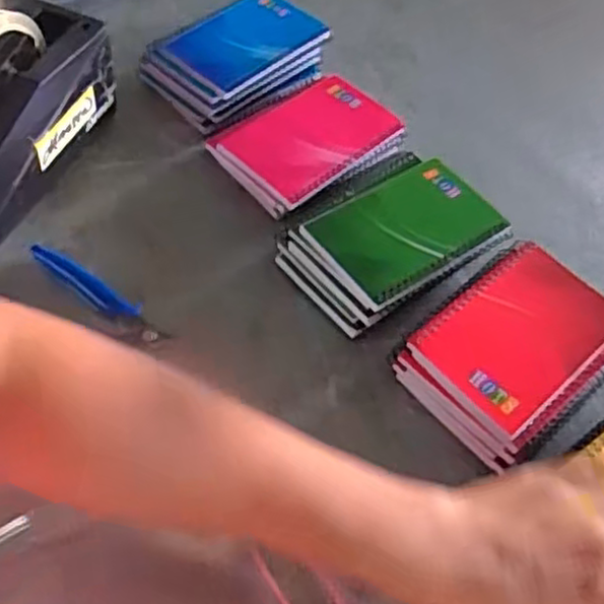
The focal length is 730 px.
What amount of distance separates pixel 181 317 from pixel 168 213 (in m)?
0.083

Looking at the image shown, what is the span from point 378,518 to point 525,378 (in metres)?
0.194

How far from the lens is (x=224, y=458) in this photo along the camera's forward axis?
29.7 centimetres

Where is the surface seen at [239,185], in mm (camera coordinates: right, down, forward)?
(-48, -89, 549)

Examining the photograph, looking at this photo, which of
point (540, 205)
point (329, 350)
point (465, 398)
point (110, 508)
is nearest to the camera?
point (110, 508)

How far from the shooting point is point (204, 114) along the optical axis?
0.593 metres

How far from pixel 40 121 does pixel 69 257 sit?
99 mm

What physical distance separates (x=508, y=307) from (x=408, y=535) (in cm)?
22.2

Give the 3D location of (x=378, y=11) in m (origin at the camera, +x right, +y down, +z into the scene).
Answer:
(0.074, -0.284, 0.706)

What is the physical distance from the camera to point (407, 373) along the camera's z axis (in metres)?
0.477

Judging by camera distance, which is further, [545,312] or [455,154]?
[455,154]

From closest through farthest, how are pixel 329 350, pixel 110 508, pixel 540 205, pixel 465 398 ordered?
pixel 110 508 < pixel 465 398 < pixel 329 350 < pixel 540 205

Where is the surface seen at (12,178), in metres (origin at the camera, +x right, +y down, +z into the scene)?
(-0.201, -0.086, 0.488)

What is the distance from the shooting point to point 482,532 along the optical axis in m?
0.316

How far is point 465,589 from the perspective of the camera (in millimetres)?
309

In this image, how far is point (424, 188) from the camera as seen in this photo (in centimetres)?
55.1

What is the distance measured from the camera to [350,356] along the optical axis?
503 millimetres

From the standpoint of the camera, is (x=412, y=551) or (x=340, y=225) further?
(x=340, y=225)

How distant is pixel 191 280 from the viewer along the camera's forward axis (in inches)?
20.46

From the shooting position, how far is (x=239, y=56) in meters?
0.617

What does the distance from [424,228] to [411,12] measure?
288mm

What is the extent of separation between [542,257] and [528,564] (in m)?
0.259

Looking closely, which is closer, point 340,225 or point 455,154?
point 340,225
